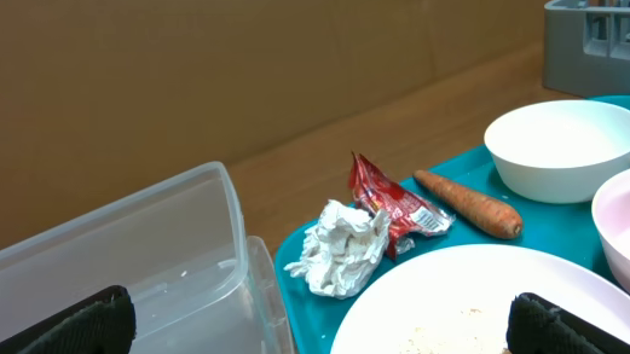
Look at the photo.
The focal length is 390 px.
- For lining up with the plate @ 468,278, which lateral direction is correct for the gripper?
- Right.
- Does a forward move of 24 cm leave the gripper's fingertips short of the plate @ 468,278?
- Nope.
